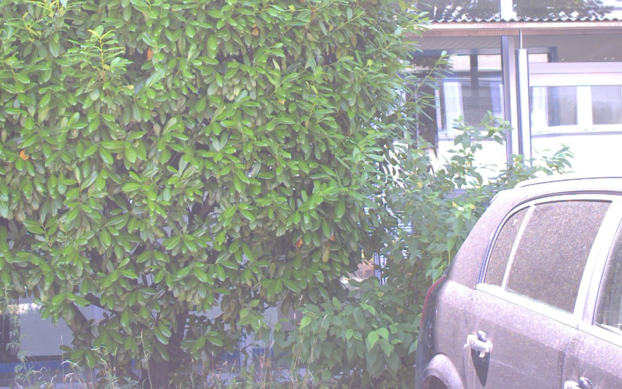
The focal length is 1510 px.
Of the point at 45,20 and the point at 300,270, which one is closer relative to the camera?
the point at 45,20

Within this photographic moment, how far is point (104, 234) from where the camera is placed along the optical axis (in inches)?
323

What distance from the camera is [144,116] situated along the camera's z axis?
808 cm

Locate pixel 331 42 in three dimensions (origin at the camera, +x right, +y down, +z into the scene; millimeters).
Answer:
(116, -860, 8615)

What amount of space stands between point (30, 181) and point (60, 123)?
15.4 inches

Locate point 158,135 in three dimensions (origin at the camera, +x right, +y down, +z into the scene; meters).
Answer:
(-0.84, -0.33, 8.34)

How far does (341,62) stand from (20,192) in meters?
2.13

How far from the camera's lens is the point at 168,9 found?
8268 mm

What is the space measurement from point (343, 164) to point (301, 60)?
721 millimetres

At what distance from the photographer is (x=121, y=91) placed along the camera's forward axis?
7987 mm

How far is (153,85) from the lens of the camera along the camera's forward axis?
27.2 ft

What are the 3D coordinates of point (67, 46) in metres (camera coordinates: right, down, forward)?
(-1.28, -0.77, 7.98)

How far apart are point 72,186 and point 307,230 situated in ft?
4.31

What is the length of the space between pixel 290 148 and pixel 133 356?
5.04 feet

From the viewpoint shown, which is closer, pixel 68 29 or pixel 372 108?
pixel 68 29

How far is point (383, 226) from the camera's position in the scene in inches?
346

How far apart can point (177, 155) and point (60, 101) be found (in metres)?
0.69

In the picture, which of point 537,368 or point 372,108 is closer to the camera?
point 537,368

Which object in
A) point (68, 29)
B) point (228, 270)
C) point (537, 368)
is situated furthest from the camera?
point (228, 270)

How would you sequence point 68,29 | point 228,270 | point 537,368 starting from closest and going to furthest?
point 537,368
point 68,29
point 228,270

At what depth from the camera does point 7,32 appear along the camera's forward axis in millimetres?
8098

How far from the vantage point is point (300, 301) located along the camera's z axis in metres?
9.03

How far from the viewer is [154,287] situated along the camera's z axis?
348 inches
